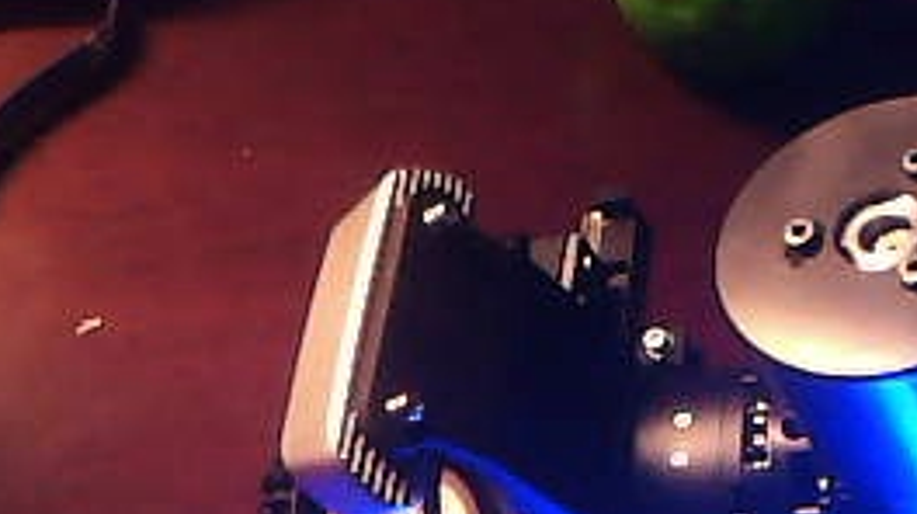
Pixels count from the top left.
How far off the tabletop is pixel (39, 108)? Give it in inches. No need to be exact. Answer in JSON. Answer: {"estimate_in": 0}
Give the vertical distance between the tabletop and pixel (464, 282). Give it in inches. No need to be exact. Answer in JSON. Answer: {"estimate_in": 6}
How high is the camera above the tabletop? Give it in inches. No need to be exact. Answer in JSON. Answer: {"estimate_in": 17}
